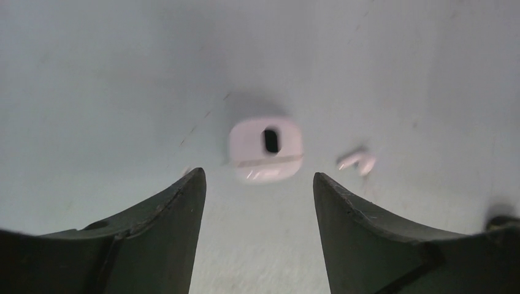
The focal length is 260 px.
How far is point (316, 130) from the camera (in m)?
0.216
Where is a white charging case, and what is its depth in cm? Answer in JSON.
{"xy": [266, 146], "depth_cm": 17.8}
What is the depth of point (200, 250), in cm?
19.1
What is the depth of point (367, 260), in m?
0.079
